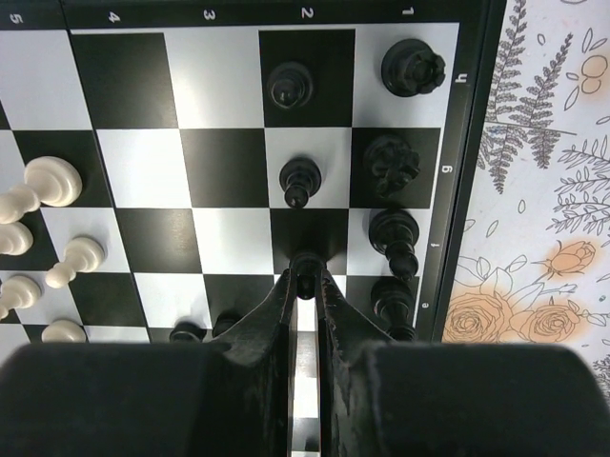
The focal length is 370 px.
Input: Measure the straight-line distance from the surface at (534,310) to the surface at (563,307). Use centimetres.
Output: 1.4 cm
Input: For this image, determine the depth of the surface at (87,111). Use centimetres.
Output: 13.5 cm
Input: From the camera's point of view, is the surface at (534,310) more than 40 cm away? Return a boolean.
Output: false
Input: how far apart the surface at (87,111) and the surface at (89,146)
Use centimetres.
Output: 1.3 cm
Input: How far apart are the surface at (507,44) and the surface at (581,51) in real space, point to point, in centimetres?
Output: 2.7 cm
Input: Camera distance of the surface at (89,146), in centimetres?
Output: 14.1 cm
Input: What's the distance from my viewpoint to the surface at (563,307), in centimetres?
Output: 18.5 cm
